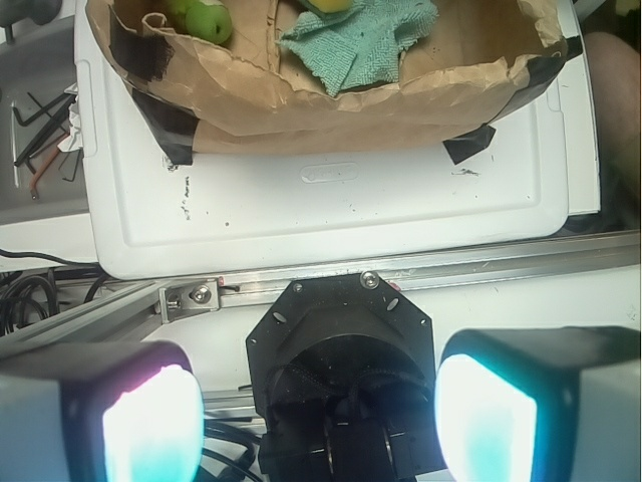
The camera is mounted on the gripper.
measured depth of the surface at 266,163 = 28.0 centimetres
